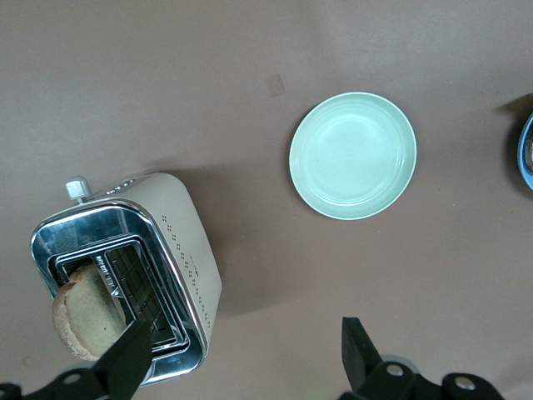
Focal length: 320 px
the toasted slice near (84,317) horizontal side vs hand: left
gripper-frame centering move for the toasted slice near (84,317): left 20 cm, down 8 cm
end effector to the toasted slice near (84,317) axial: 18 cm
